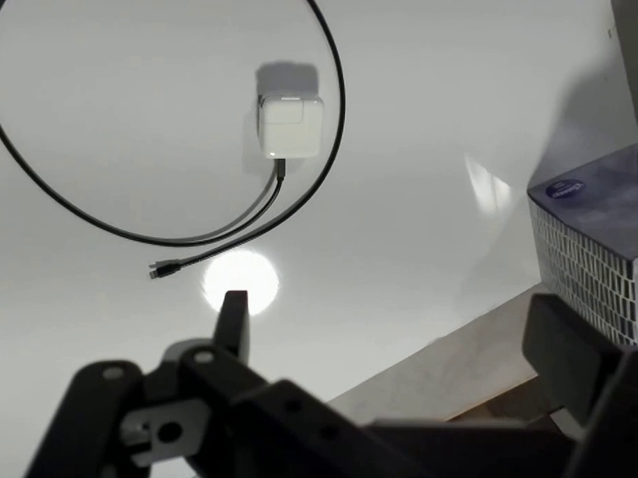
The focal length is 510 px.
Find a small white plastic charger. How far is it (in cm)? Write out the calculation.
Position in the image: (289, 113)
Opposite edges: (258, 126), (322, 128)
Span in the image = √((322 − 258)² + (128 − 126)²) = 64 px
Physical span ≈ 4.7 cm
Depth = focal length × physical span ÷ span in the image = 510 × 4.7 ÷ 64 = 37.5 cm
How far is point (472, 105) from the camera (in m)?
0.42
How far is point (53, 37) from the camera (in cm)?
34.4
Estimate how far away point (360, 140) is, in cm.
41.9
